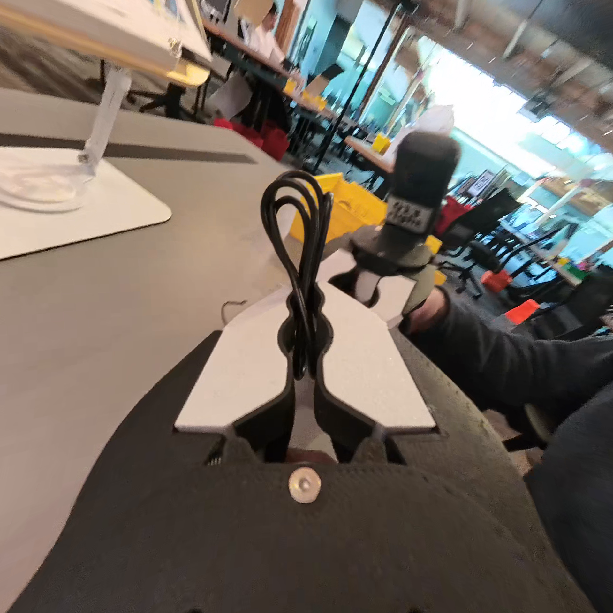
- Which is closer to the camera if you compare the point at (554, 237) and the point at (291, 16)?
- The point at (291, 16).
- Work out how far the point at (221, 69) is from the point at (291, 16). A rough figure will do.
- 2.3 m.
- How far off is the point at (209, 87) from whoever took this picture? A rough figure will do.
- 4.5 m.
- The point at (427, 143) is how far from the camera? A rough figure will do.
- 0.2 m.
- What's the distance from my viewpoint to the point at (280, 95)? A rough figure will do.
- 2.8 m.
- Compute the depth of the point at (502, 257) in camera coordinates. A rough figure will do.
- 4.2 m.
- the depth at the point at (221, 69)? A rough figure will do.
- 4.9 m.
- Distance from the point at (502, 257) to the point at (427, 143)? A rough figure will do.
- 5.1 m.
